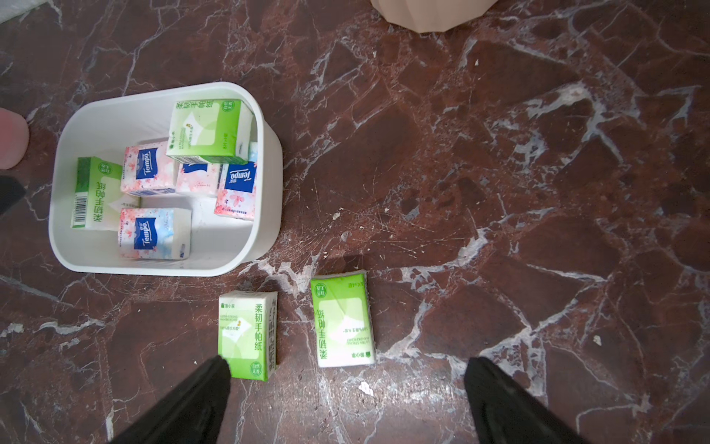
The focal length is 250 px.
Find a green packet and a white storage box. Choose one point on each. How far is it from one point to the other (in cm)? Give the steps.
Green packet: at (341, 307), depth: about 22.2 cm
White storage box: at (114, 124), depth: about 28.6 cm
Offset in the image plane: about 31.6 cm
Depth offset = 28.6 - 22.2 = 6.4 cm
Straight-line distance = sqrt(offset in the image plane^2 + depth offset^2) = sqrt(31.6^2 + 6.4^2) = 32.2 cm
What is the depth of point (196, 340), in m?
0.283
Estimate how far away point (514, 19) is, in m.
0.240
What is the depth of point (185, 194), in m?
0.274
